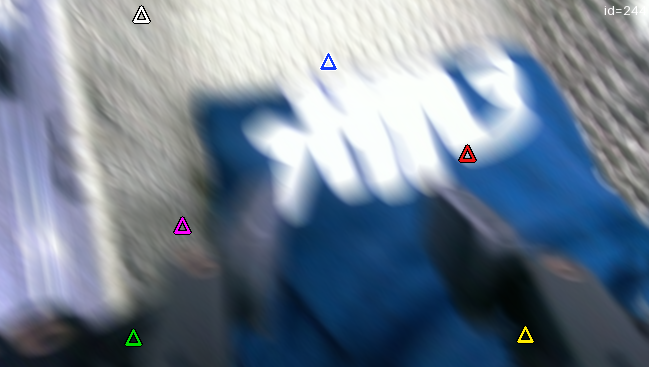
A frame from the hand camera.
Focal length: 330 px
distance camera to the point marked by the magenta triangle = 151mm
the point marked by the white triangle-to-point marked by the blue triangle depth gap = 44mm
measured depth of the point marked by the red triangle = 188mm
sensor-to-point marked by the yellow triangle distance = 62mm
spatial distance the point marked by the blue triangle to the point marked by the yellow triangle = 209mm
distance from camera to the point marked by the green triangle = 64mm
